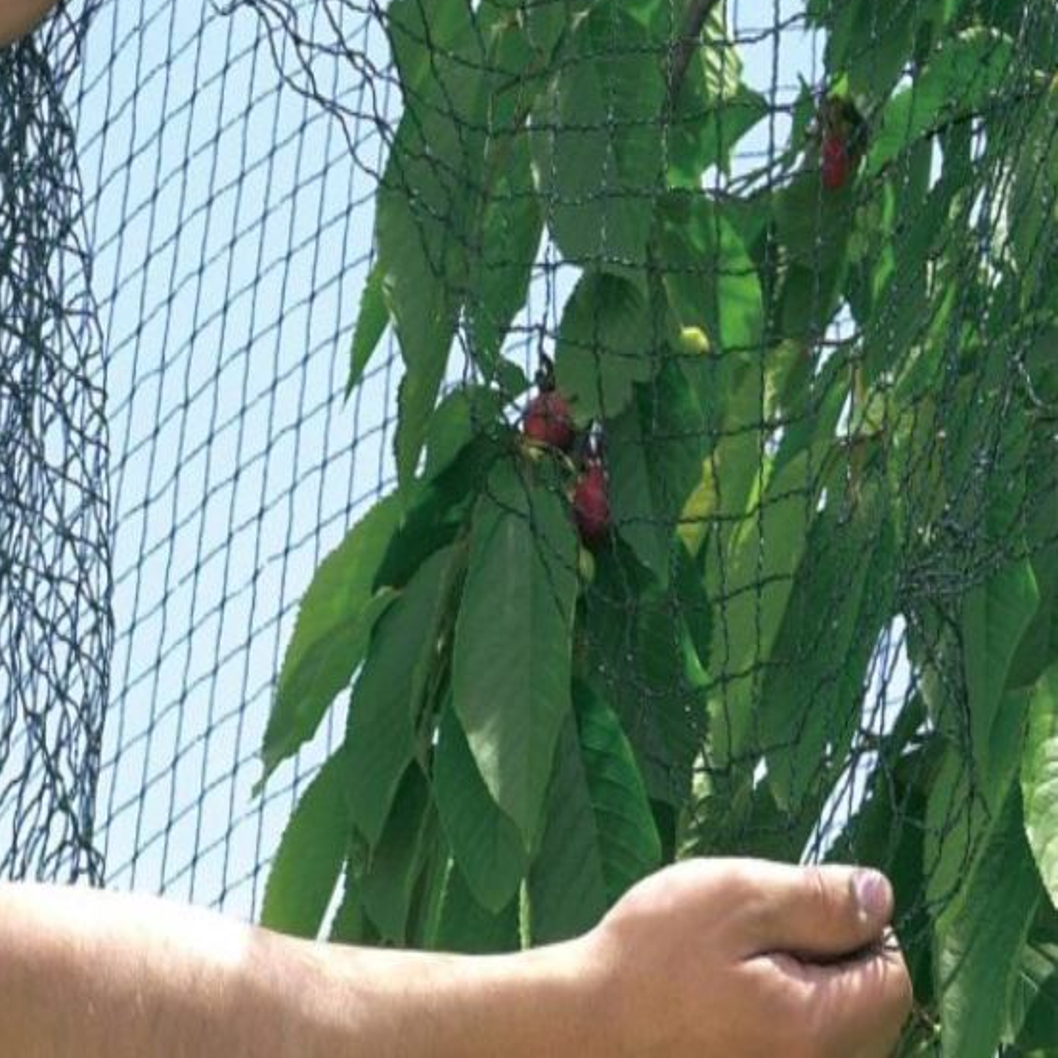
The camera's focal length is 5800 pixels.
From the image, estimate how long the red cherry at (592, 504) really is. About 0.03 meters
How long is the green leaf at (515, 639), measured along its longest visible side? About 0.12 meters
